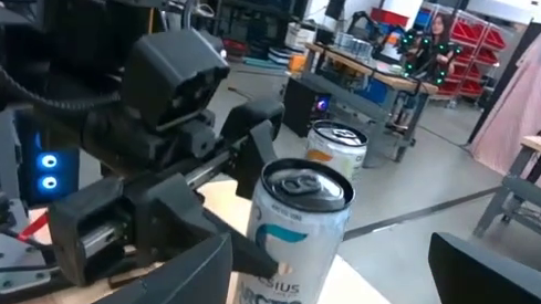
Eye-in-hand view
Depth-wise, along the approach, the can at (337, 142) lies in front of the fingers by 8.6 inches.
